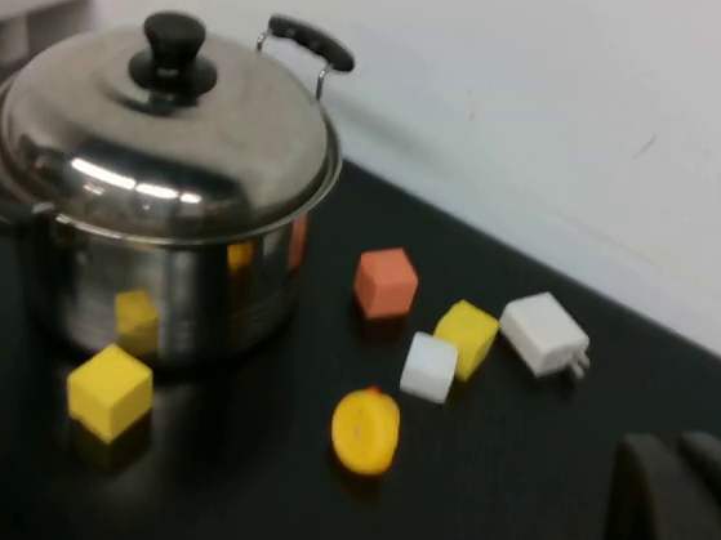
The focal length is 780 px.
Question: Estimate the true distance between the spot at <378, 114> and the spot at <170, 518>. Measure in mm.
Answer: 436

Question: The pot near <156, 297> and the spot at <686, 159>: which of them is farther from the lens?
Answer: spot at <686, 159>

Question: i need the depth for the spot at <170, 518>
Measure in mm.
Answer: 454

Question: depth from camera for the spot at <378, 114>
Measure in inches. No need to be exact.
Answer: 30

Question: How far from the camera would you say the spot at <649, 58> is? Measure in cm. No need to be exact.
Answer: 59

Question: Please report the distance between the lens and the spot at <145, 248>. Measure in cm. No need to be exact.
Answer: 44

